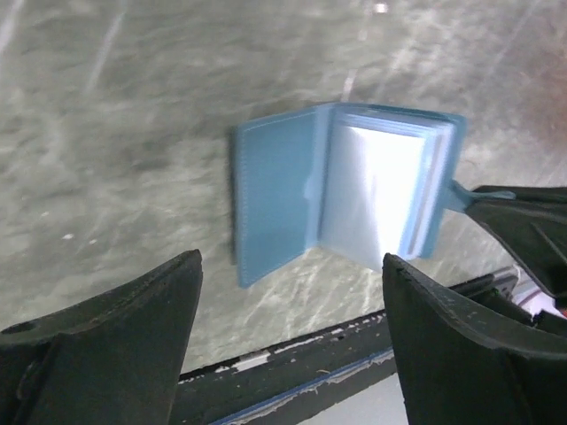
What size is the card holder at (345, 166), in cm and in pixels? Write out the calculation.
Actual size ≈ 13.3 cm
Edge pixels: (235, 202), (452, 174)
Size in pixels = √((452 - 235)² + (202 - 174)²) = 219 px
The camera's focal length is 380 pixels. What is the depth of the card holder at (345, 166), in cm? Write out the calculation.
Distance from the camera = focal length · actual size / size in pixels = 380 · 13.3 / 219 = 23.1 cm
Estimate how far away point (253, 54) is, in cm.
19.1
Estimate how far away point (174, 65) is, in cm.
17.1
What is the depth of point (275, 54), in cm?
19.8
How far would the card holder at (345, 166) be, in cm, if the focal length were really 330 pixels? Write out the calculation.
Distance from the camera = focal length · actual size / size in pixels = 330 · 13.3 / 219 = 20.0 cm
